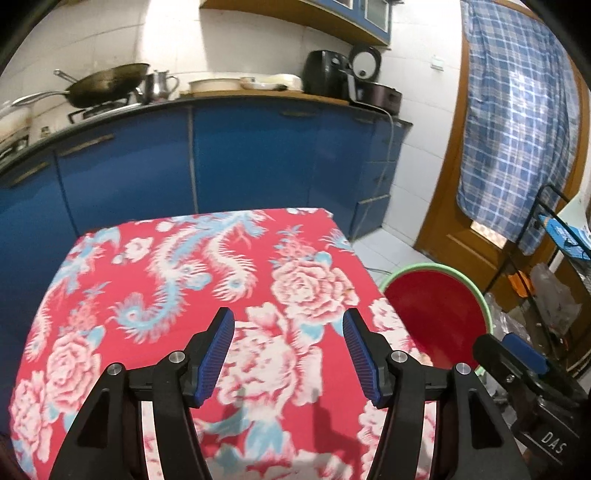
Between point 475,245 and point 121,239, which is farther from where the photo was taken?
point 475,245

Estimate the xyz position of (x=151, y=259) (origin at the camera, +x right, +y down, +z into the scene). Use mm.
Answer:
(-226, 12, 324)

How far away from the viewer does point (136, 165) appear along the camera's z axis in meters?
0.458

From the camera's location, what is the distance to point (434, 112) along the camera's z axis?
94.7 cm

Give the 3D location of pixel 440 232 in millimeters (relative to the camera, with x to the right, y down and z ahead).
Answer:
(948, -130, 1208)

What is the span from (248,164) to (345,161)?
491mm

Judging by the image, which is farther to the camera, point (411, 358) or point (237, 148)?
point (237, 148)

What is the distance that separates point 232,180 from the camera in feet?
2.215

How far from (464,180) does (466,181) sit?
0.012 meters

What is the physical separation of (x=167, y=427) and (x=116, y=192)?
2.049 feet

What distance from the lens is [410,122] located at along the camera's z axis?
1095 millimetres

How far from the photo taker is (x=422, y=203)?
1.261 m

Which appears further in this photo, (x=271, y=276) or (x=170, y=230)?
(x=170, y=230)

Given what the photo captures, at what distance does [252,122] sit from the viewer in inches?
23.70

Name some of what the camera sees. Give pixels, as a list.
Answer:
- black wok [107,83]

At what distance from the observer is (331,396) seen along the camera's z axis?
190 millimetres

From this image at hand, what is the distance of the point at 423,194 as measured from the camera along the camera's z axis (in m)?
1.233

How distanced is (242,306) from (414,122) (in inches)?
56.49
